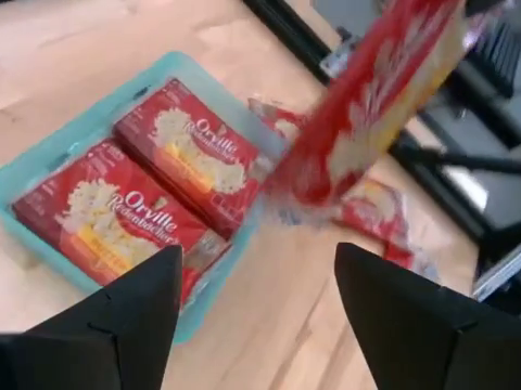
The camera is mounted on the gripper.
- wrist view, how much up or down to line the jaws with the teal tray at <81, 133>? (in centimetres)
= up 0.4
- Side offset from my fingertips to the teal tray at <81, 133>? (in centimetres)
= left 14.1
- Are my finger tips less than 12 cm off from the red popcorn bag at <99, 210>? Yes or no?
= No
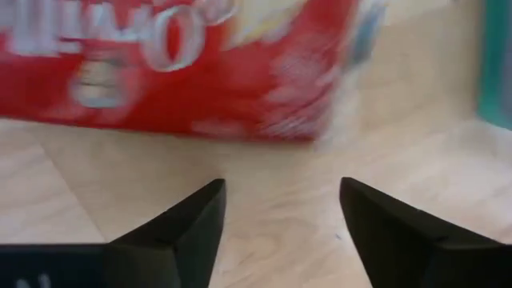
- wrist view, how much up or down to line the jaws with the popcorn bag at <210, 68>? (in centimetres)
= up 5.1
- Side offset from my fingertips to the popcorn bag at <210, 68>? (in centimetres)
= left 2.5
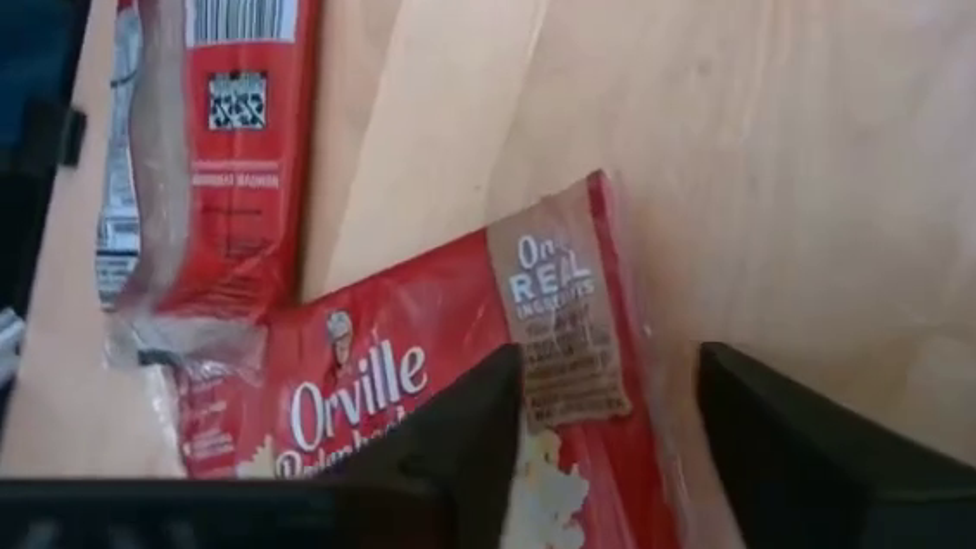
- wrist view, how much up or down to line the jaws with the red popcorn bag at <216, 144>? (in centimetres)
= up 3.4
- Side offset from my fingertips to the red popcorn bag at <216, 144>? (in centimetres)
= left 10.6
